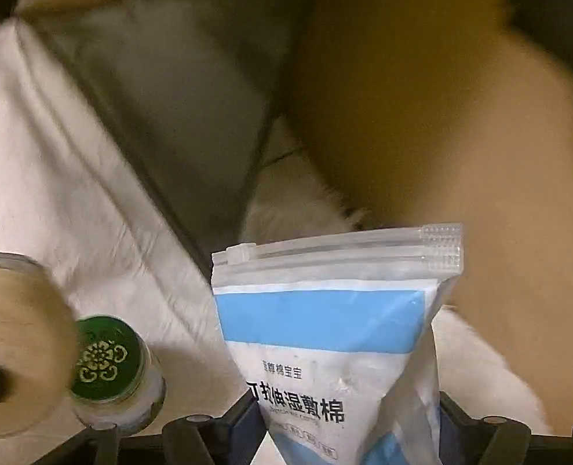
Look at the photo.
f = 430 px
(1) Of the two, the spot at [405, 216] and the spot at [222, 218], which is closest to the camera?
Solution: The spot at [222, 218]
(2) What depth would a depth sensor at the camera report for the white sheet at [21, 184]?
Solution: Approx. 42.6 cm
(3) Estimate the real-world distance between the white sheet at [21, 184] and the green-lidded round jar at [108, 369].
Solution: Approx. 27.1 cm
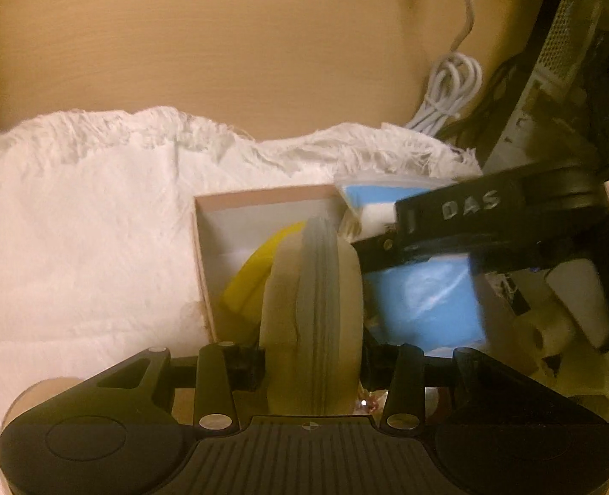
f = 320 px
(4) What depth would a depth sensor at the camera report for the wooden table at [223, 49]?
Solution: Approx. 22.8 cm
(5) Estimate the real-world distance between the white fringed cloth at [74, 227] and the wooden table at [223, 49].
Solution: Approx. 19.5 cm
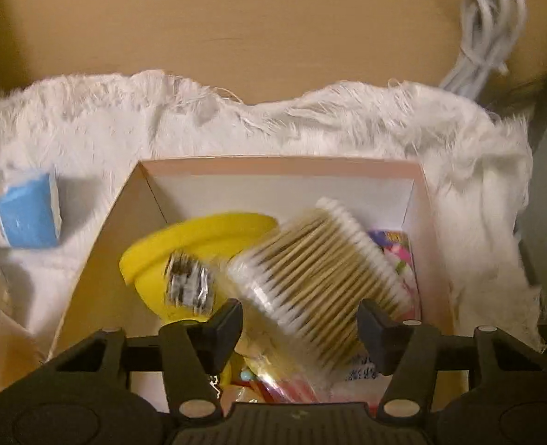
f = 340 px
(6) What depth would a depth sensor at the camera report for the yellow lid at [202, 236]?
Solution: Approx. 16.9 cm
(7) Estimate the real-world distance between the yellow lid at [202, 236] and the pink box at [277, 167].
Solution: Approx. 8.0 cm
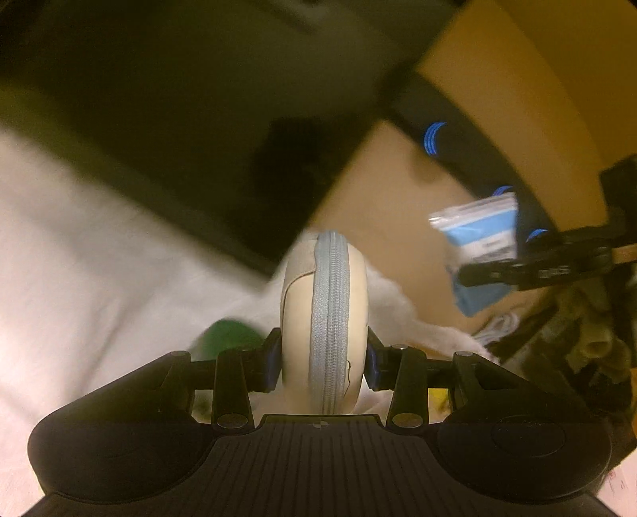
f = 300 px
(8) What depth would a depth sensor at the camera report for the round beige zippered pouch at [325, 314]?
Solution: Approx. 9.9 cm
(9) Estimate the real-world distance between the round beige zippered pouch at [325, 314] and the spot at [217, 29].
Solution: Approx. 28.3 cm
